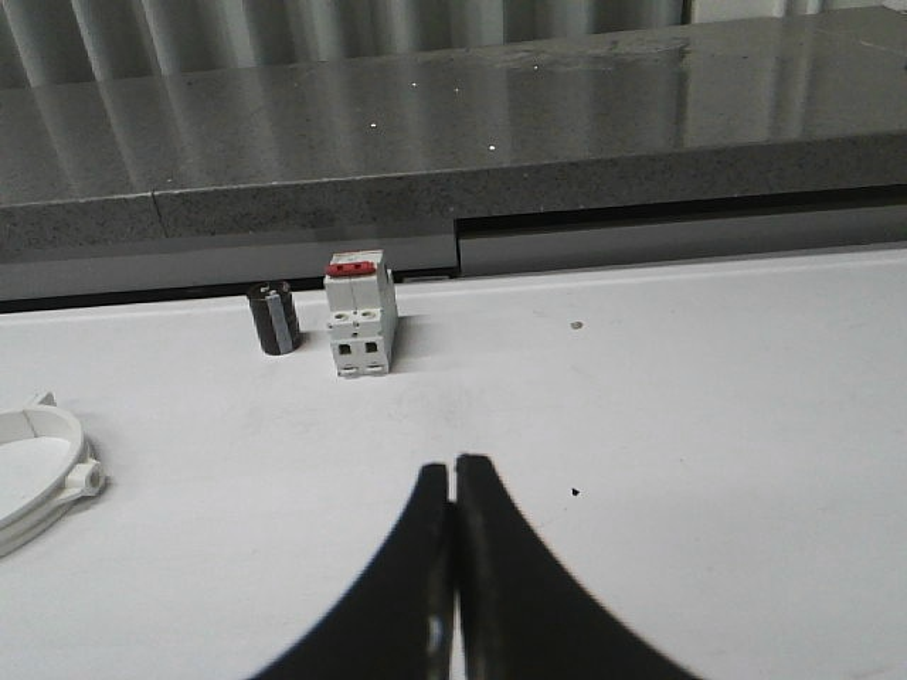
**depth of the black cylinder
A. 48.5 cm B. 185.1 cm C. 94.8 cm**
A

**Give me a length estimate for the black cylinder.
A. 5.1 cm B. 1.1 cm C. 2.3 cm D. 0.5 cm**
A

**How much jaw opening does the black cylinder require?
A. 2.7 cm B. 0.7 cm C. 1.4 cm D. 5.2 cm**
A

